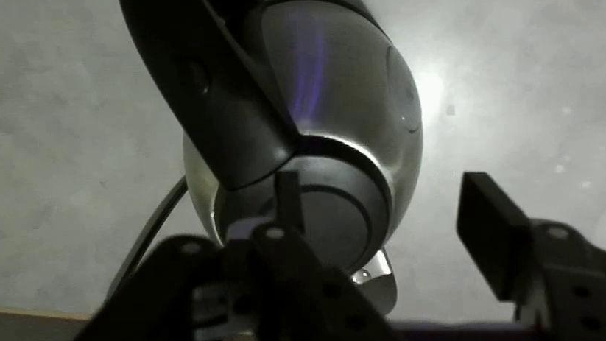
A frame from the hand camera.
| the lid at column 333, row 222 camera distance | 24 centimetres |
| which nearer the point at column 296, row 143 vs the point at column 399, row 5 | The point at column 296, row 143 |
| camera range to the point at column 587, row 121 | 46 centimetres |
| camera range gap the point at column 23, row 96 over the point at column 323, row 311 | 38 centimetres |
